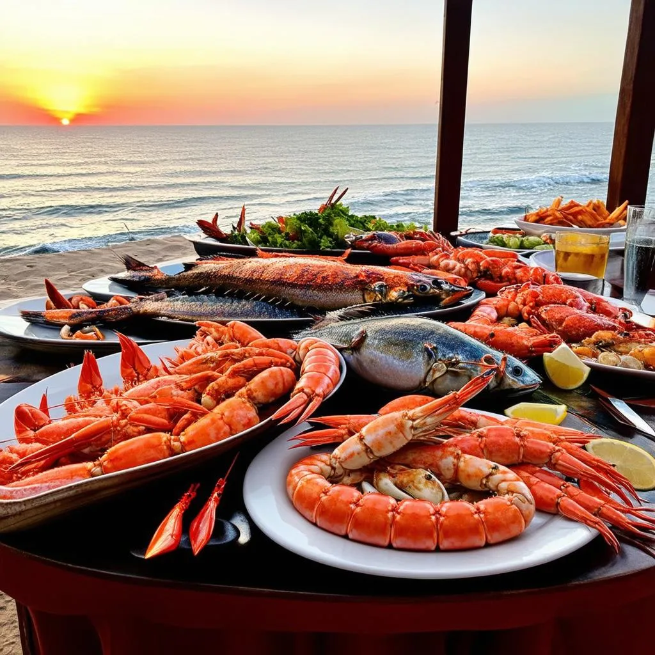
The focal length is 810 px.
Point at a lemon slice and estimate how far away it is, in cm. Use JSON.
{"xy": [538, 412], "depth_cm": 80.9}
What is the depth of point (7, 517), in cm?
67.8
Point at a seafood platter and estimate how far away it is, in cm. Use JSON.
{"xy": [300, 234], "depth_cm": 134.6}
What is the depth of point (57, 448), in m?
0.714
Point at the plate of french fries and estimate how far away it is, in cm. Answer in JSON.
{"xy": [574, 218], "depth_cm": 153.3}
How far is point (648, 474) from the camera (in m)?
0.748
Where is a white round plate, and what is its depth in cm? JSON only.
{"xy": [390, 561], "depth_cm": 66.8}
